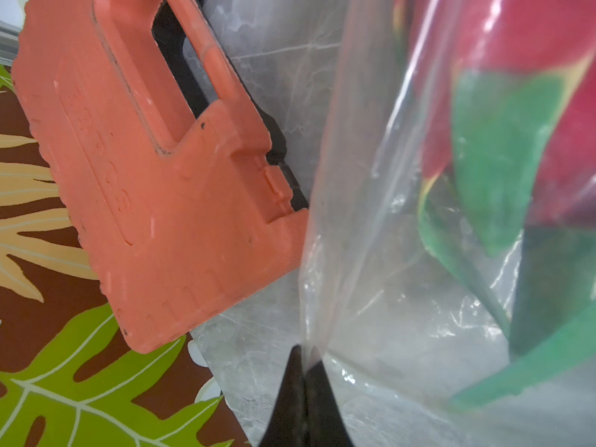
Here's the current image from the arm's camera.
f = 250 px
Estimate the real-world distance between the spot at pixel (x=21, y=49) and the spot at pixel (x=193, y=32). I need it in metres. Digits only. 0.187
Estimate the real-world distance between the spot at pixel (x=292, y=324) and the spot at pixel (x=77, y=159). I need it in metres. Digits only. 0.204
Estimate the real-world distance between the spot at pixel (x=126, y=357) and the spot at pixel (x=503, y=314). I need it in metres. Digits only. 0.318
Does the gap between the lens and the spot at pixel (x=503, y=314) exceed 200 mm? No.
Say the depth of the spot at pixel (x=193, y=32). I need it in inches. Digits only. 5.6
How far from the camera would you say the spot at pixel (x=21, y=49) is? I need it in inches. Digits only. 8.3
